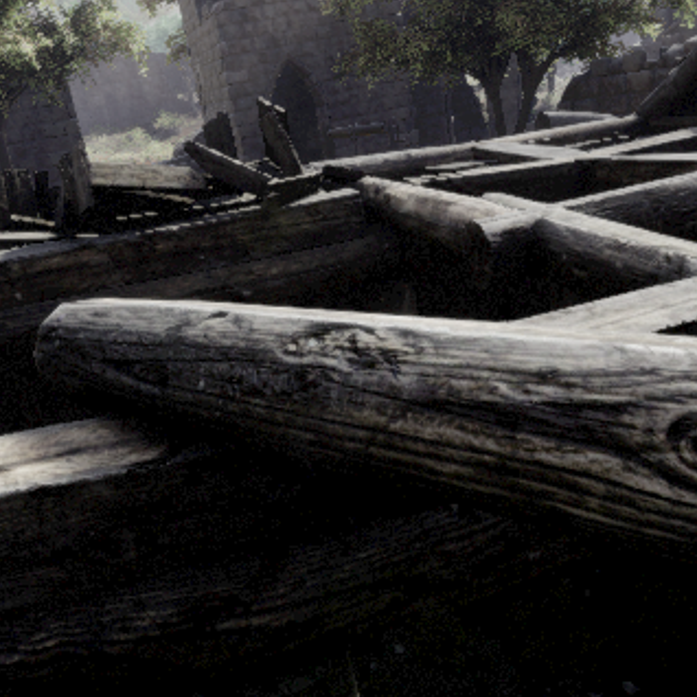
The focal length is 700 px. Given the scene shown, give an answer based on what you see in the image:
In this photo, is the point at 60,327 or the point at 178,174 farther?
the point at 178,174

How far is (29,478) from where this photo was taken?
2.05m

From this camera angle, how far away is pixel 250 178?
6134 mm

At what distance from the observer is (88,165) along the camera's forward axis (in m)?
5.49

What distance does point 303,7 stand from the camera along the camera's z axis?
21.1 metres

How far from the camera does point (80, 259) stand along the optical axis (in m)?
5.63

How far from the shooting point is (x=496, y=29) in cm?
1564

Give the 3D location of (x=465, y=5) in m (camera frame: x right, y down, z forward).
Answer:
(2.50, -7.47, 15.16)

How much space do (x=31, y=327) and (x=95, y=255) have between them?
31.2 inches

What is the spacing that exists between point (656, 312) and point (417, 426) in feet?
5.05

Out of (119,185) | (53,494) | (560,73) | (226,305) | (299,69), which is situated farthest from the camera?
(560,73)

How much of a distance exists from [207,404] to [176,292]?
4.09 meters

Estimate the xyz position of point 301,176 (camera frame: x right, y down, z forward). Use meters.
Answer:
(-0.44, -1.55, 6.21)

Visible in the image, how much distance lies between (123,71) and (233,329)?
5599cm

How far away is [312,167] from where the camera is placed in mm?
8351

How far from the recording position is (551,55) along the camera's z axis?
652 inches

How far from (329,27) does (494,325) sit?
878 inches

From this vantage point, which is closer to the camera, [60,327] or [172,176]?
[60,327]

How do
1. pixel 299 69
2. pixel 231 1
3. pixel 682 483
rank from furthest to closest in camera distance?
1. pixel 299 69
2. pixel 231 1
3. pixel 682 483

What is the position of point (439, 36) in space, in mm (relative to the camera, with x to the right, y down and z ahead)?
(2082, -7326, 16309)

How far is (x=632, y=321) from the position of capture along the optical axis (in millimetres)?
2656

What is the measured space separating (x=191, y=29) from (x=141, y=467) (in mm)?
25386

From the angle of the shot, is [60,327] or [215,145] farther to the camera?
[215,145]
